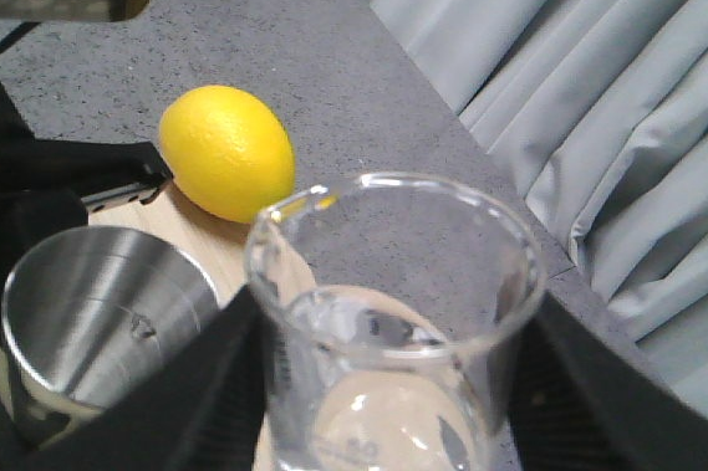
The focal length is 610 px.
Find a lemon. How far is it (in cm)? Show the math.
Location: (224, 144)
Edge pixels: (176, 185), (277, 116)
Span in the image = √((277 - 176)² + (185 - 116)²) = 122 px
Physical span ≈ 6.5 cm
Depth = focal length · physical span / span in the image = 610 · 6.5 / 122 = 32.5 cm
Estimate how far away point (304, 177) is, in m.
0.451
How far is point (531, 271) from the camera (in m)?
0.102
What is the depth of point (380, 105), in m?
0.594
